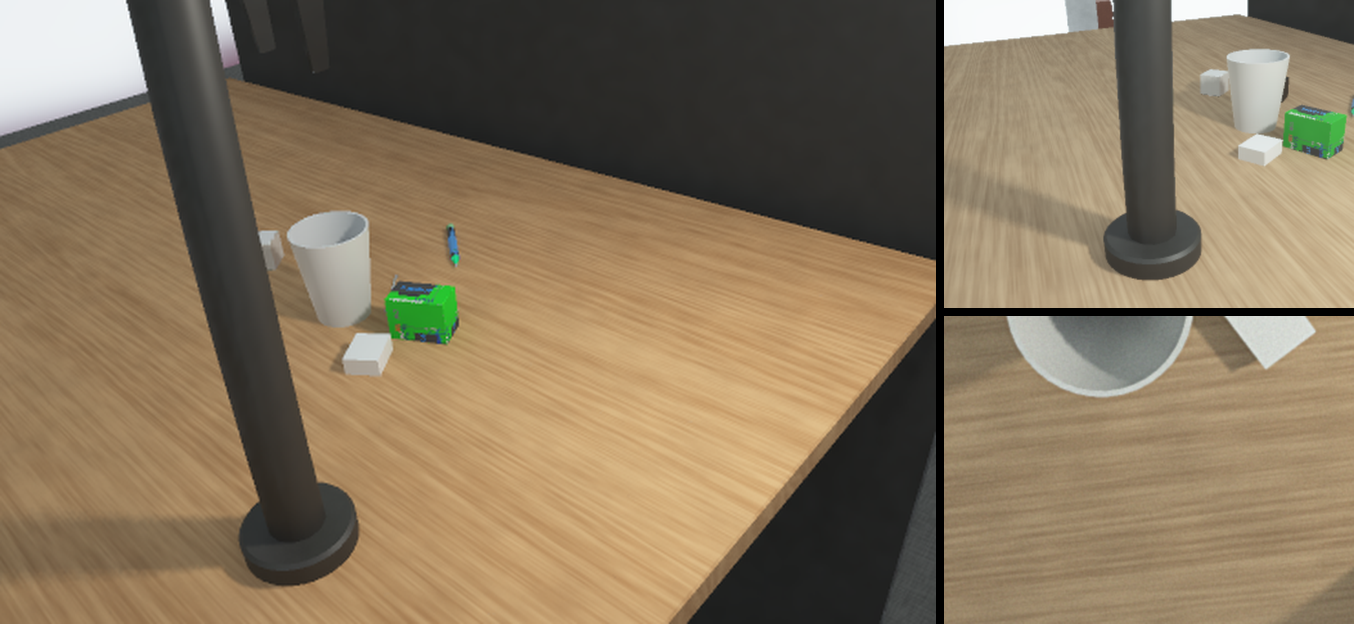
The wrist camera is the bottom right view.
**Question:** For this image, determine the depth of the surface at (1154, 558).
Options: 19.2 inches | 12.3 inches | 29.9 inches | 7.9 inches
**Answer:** 19.2 inches

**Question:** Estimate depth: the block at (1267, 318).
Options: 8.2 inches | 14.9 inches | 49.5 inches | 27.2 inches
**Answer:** 14.9 inches

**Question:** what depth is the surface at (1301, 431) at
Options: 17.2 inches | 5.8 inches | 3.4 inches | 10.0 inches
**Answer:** 17.2 inches

